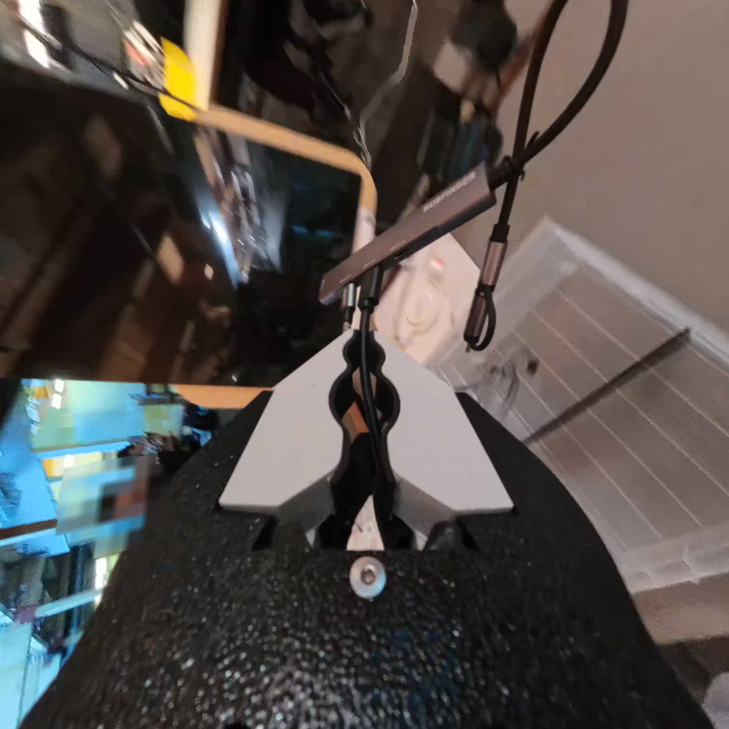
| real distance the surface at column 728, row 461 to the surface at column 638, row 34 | 423 mm |
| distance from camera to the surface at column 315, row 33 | 1807 mm |
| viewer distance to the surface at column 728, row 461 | 266 mm |
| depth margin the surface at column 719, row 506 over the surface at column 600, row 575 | 217 mm |
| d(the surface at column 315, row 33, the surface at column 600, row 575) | 2676 mm |
